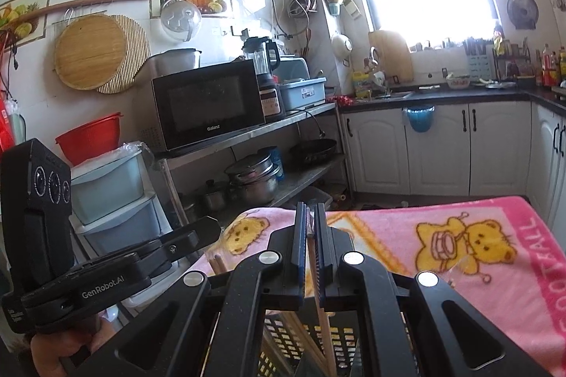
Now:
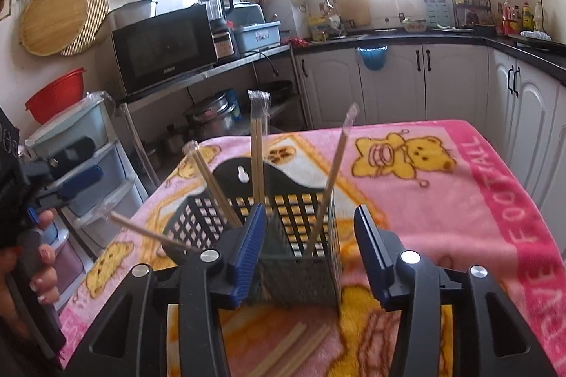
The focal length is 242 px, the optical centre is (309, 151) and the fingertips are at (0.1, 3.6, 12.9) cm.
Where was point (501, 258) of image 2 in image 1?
[551, 351]
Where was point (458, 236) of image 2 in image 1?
[517, 334]
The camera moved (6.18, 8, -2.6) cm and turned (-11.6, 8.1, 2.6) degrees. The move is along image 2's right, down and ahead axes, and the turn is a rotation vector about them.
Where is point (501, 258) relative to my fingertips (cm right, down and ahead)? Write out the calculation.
In image 1: (551, 351)
Lens distortion: too large to triangulate
Estimated depth ≈ 19.9 cm
Right of the camera ≈ 23.3 cm
Down from the camera ≈ 13.0 cm
Offset = (right, down, depth) - fingertips = (23.3, 13.0, 19.9) - (0.1, 3.6, 12.9) = (23.2, 9.4, 7.0) cm
Between the fingers? no
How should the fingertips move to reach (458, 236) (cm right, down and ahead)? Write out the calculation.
In image 1: (517, 334)
Lens distortion: too large to triangulate
Estimated depth ≈ 25.6 cm
Right of the camera ≈ 19.5 cm
Down from the camera ≈ 11.2 cm
Offset = (right, down, depth) - fingertips = (19.5, 11.2, 25.6) - (0.1, 3.6, 12.9) = (19.4, 7.6, 12.7) cm
Between the fingers? no
